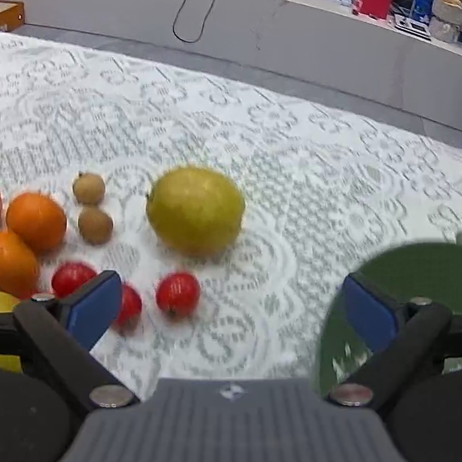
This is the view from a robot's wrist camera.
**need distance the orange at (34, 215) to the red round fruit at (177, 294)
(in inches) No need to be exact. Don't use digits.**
four inches

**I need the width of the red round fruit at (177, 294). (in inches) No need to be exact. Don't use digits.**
one inch

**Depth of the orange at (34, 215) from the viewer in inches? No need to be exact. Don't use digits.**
ten inches

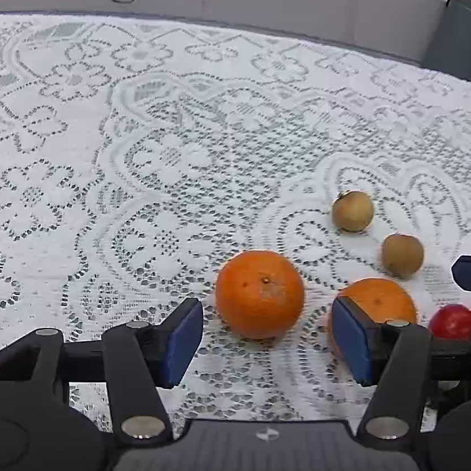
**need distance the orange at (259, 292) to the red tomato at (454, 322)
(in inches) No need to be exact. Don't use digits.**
four inches

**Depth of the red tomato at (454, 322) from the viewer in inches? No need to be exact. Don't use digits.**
eight inches

